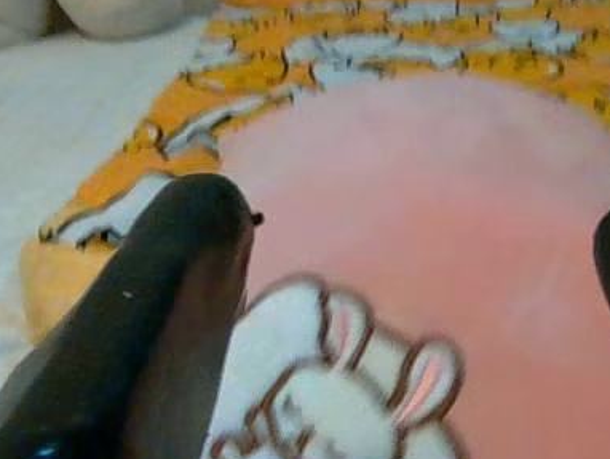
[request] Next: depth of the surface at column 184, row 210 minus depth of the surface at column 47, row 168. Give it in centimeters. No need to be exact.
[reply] -61
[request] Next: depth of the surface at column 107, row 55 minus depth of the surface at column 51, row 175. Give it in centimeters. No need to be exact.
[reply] 40
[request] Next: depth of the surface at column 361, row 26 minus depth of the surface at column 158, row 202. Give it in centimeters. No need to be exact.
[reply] 97
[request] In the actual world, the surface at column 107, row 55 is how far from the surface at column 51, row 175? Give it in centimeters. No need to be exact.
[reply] 46
